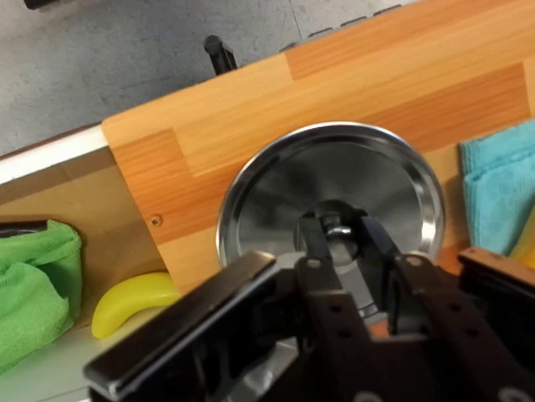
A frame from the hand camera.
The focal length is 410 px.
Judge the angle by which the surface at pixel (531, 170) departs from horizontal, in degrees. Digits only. 6
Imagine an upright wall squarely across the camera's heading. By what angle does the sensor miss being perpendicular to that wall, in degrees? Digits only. 17
